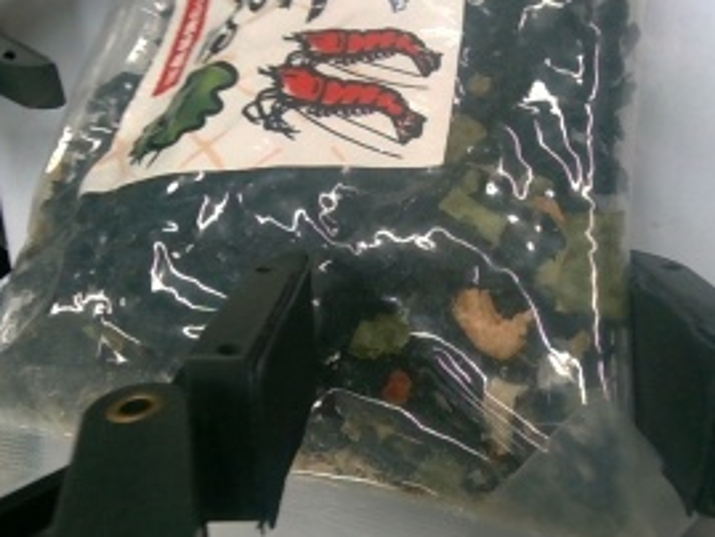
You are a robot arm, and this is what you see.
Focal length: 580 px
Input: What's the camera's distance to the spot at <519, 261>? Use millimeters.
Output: 83mm
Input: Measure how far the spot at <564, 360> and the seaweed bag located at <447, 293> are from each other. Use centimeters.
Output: 1.9cm
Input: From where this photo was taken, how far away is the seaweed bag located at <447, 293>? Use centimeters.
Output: 8.4cm
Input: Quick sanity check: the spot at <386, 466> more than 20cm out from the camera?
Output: no
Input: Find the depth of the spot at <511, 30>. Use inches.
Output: 3.9in
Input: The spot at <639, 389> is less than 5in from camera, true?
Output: yes
